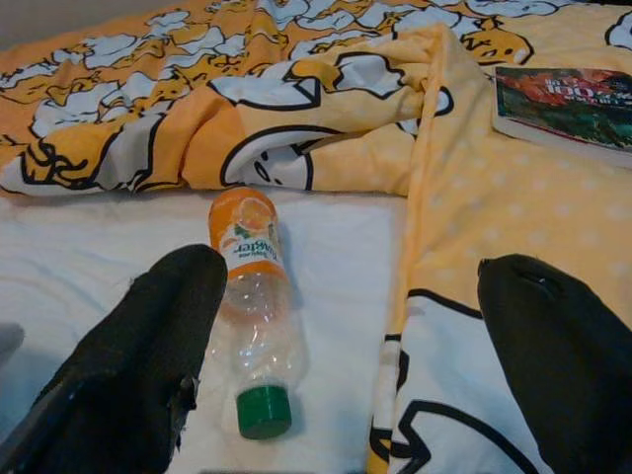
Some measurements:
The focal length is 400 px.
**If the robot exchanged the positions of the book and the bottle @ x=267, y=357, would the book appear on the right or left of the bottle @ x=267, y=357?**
left

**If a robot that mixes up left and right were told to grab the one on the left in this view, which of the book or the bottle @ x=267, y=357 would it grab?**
the book

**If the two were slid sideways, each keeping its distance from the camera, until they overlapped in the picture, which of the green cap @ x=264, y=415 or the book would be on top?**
the green cap

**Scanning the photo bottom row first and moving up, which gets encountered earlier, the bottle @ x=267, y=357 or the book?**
the bottle

